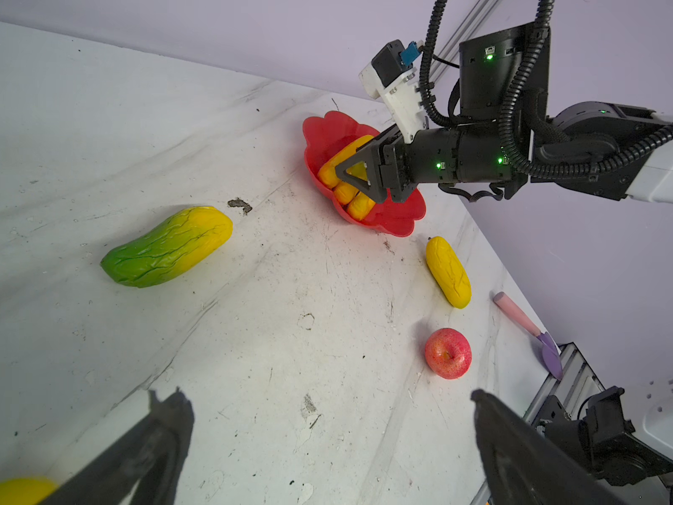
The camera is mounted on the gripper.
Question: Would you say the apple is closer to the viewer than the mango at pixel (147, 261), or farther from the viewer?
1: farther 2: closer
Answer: 1

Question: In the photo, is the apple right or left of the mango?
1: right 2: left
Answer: 1

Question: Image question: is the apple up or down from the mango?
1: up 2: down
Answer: 2

